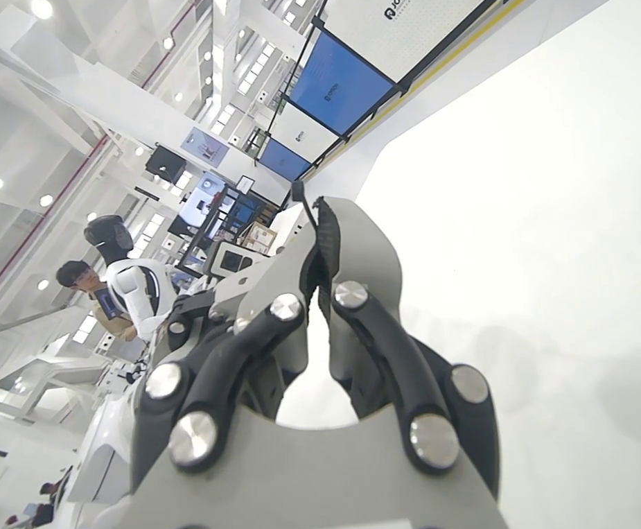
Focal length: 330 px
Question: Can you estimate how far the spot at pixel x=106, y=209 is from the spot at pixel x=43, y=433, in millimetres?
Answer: It comes to 3734 millimetres.

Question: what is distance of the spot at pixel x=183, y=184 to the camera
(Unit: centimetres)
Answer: The spot at pixel x=183, y=184 sits about 502.5 centimetres away.

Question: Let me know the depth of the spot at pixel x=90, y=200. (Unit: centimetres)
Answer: Depth: 545.2 centimetres.

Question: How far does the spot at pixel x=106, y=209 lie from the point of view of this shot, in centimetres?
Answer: 562.7 centimetres.

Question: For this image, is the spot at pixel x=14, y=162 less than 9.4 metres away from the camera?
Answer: yes

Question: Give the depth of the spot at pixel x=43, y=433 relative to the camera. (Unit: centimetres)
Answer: Estimated at 538.4 centimetres.

